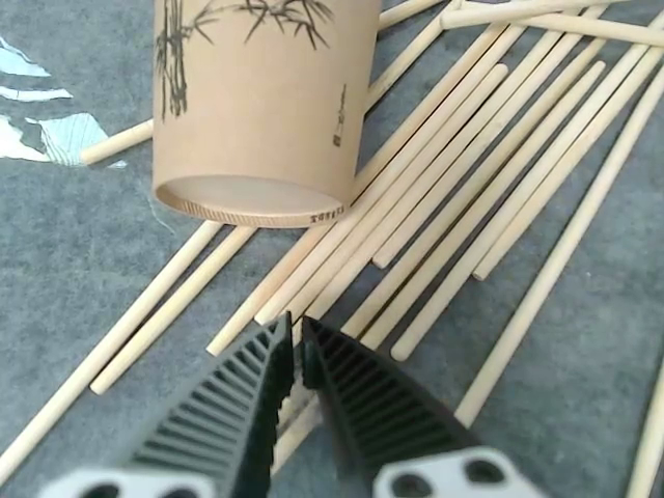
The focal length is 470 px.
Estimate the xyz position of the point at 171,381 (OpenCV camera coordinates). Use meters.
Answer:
(-0.047, 0.042, 0.145)

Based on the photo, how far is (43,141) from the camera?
0.160 m

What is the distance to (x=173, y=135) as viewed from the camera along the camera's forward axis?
11.4cm

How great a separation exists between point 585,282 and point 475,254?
3.6 centimetres

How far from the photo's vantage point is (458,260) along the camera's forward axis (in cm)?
15.4

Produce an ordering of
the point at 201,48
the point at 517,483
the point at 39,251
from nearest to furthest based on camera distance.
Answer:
the point at 517,483, the point at 201,48, the point at 39,251

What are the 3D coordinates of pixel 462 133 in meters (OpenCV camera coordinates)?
(0.048, -0.038, 0.163)

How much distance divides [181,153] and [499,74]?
11.7 cm

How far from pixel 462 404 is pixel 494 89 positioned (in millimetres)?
107

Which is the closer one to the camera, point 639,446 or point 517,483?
point 517,483

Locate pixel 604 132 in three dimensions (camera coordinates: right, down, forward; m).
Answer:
(0.096, -0.038, 0.162)

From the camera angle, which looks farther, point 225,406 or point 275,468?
point 275,468

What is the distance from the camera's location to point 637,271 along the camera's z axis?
15.4 centimetres

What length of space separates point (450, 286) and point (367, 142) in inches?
2.24

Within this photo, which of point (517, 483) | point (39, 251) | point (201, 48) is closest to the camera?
point (517, 483)

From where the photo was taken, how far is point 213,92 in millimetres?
109

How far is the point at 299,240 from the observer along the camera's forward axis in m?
0.153

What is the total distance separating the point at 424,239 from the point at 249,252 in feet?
0.190

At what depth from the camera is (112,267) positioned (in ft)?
0.508

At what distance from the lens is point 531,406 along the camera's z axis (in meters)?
0.147

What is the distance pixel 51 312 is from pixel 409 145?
129mm

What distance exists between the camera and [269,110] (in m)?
0.109
